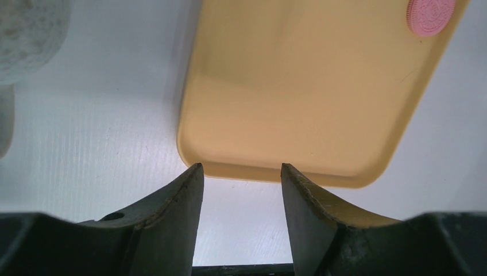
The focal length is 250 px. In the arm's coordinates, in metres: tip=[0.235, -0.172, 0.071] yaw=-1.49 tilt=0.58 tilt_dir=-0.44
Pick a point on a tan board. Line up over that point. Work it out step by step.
Tan board: at (312, 69)
Going straight down, the gripper lands at: (219, 133)
Offset right in the picture ≈ 0.082 m
Offset up in the picture ≈ 0.049 m
Picture right, in the arm's axes = (cos(yaw), sin(yaw)) = (cos(-1.49), sin(-1.49)) = (0.081, -0.997)
Picture up, in the arm's axes = (-sin(yaw), cos(yaw)) = (0.997, 0.081)
Move = offset right × picture right + offset up × picture up = 0.082 × (0.081, -0.997) + 0.049 × (0.997, 0.081) = (0.055, -0.078) m
Target = tip + move = (0.235, -0.172) + (0.055, -0.078) = (0.290, -0.250) m
Distance to move = √(0.055² + (-0.078)²) = 0.095 m
Lined up to begin with (within 0.02 m)? 0.095 ≥ 0.02, so no
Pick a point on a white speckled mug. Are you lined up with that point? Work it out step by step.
White speckled mug: at (34, 19)
Going straight down, the gripper lands at: (219, 133)
Offset right in the picture ≈ -0.084 m
Offset up in the picture ≈ 0.080 m
Picture right, in the arm's axes = (cos(yaw), sin(yaw)) = (cos(-1.49), sin(-1.49)) = (0.081, -0.997)
Picture up, in the arm's axes = (-sin(yaw), cos(yaw)) = (0.997, 0.081)
Move = offset right × picture right + offset up × picture up = -0.084 × (0.081, -0.997) + 0.080 × (0.997, 0.081) = (0.073, 0.090) m
Target = tip + move = (0.235, -0.172) + (0.073, 0.090) = (0.308, -0.082) m
Distance to move = √(0.073² + 0.090²) = 0.116 m
Lined up (within 0.02 m)? 0.116 ≥ 0.02, so no
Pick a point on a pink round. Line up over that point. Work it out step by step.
Pink round: at (430, 12)
Going straight down, the gripper lands at: (219, 133)
Offset right in the picture ≈ 0.194 m
Offset up in the picture ≈ 0.094 m
Picture right, in the arm's axes = (cos(yaw), sin(yaw)) = (cos(-1.49), sin(-1.49)) = (0.081, -0.997)
Picture up, in the arm's axes = (-sin(yaw), cos(yaw)) = (0.997, 0.081)
Move = offset right × picture right + offset up × picture up = 0.194 × (0.081, -0.997) + 0.094 × (0.997, 0.081) = (0.109, -0.186) m
Target = tip + move = (0.235, -0.172) + (0.109, -0.186) = (0.344, -0.358) m
Distance to move = √(0.109² + (-0.186)²) = 0.216 m
Lined up to begin with (within 0.02 m)? 0.216 ≥ 0.02, so no
